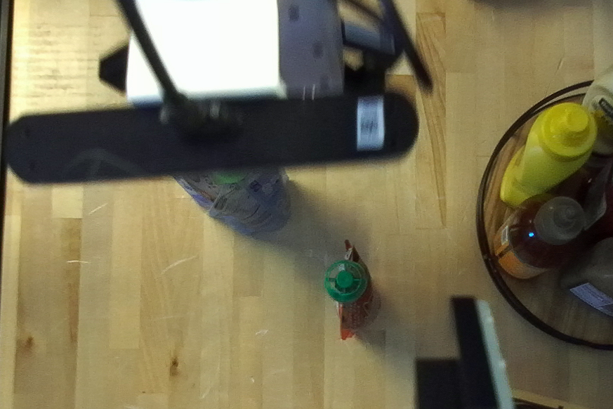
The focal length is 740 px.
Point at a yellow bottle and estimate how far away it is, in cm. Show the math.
Position in the image: (561, 135)
Edges: (525, 143), (573, 172)
Size in pixels = √((573 − 525)² + (172 − 143)²) = 56 px
Real size ≈ 4.1 cm
Depth = focal length × real size ÷ size in pixels = 740 × 4.1 ÷ 56 = 54.2 cm
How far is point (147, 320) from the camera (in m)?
0.68
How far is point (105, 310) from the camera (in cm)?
67.9
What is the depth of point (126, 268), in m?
0.68
